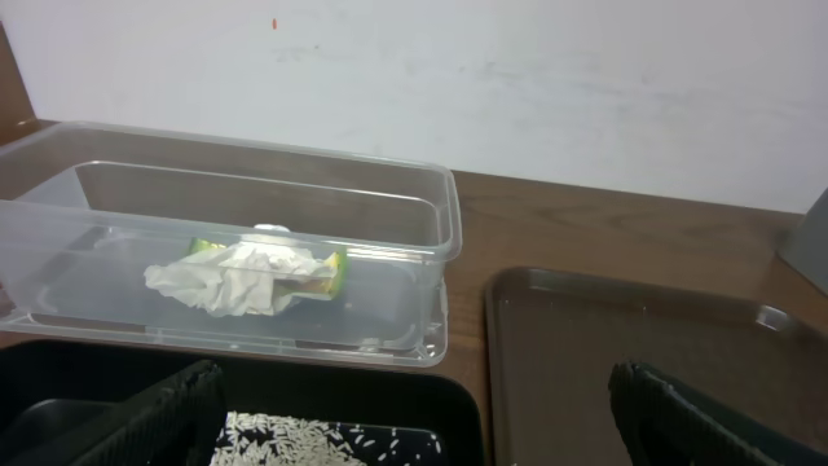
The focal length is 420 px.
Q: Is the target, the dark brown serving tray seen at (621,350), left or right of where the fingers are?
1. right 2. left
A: 1
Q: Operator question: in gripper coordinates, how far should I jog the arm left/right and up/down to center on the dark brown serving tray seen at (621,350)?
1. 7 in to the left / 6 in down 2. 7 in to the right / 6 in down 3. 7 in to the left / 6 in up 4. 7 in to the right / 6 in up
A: 2
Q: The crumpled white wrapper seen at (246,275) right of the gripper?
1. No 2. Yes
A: 1
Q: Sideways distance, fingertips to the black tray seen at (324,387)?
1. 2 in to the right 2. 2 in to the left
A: 2
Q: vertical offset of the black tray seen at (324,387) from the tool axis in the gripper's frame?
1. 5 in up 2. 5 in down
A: 2
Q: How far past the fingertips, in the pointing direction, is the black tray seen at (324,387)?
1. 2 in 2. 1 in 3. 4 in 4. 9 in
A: 3
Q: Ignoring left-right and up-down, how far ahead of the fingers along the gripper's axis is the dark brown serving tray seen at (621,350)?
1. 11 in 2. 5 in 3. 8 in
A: 3
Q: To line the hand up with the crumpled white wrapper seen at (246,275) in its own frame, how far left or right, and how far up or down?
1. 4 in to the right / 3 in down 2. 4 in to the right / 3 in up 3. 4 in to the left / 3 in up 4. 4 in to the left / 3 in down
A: 4
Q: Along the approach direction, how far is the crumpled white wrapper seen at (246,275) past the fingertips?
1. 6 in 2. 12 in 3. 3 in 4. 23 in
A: 1
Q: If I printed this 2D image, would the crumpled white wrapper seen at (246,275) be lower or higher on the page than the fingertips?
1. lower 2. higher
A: 2
